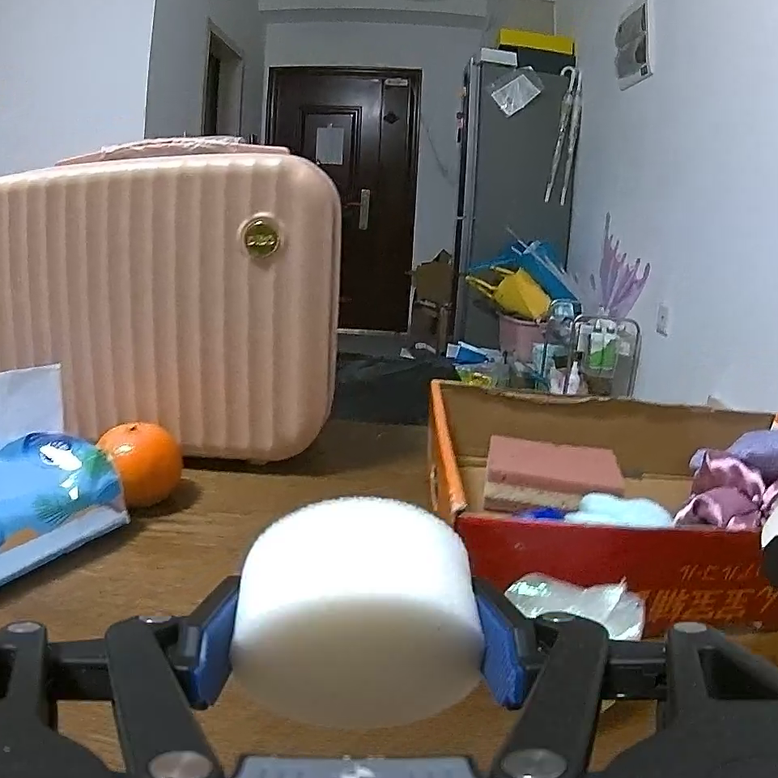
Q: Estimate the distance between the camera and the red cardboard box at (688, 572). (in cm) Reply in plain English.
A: I'd say 26.8 cm.
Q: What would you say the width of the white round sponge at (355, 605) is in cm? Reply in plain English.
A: I'd estimate 5.0 cm.
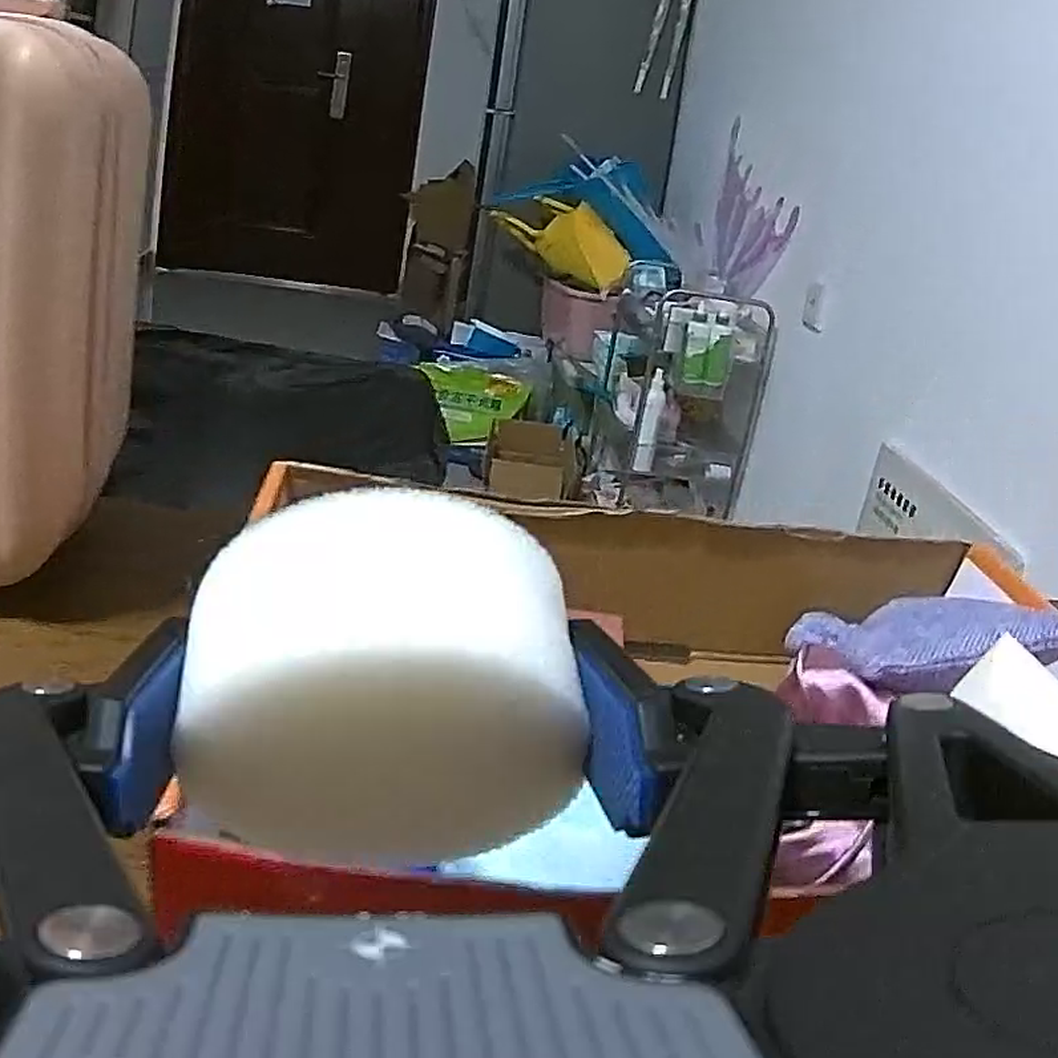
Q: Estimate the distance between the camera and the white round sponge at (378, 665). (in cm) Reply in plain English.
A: I'd say 11.6 cm.
